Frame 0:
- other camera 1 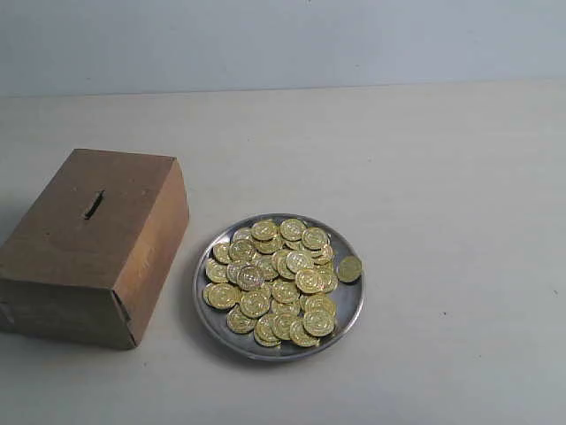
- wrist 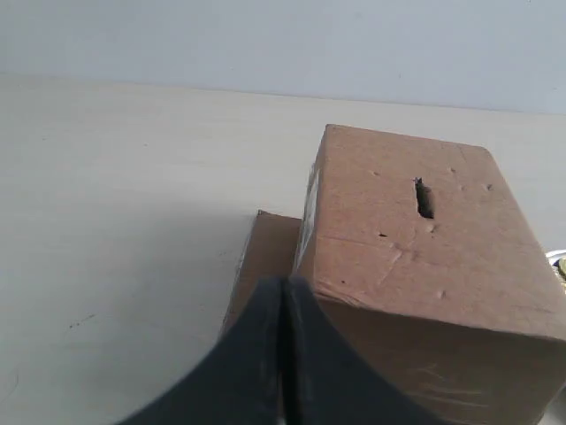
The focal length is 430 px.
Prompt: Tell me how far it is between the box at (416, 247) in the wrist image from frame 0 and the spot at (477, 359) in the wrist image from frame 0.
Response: 6.3 centimetres

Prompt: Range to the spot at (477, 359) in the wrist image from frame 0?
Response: 21.6 centimetres

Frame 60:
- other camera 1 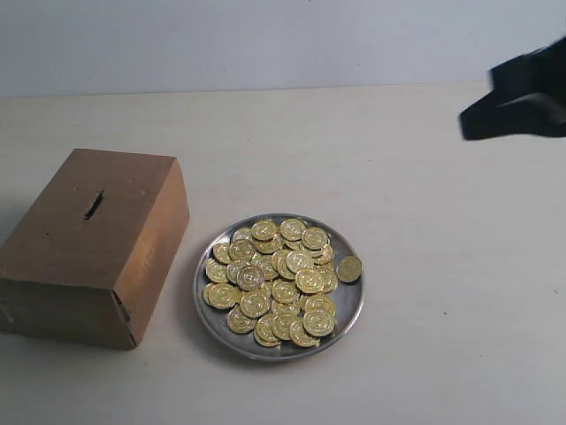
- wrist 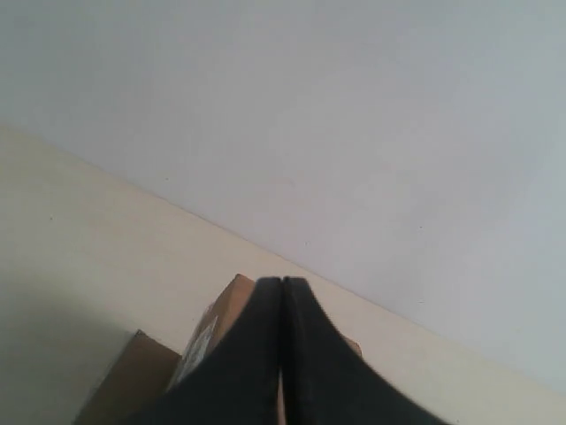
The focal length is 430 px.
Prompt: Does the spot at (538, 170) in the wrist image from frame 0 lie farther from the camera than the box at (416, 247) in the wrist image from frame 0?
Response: Yes

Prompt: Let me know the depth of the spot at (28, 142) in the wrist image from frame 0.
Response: 48.9 centimetres

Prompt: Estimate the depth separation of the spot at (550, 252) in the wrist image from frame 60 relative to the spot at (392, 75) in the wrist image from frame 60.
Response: 14.2 centimetres

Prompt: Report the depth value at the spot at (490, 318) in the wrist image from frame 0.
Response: 21.0 centimetres

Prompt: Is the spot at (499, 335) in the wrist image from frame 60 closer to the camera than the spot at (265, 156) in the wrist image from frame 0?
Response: No

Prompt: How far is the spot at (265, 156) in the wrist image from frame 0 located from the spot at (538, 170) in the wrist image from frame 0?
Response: 34.4 centimetres

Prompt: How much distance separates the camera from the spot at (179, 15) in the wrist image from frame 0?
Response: 58.5 centimetres

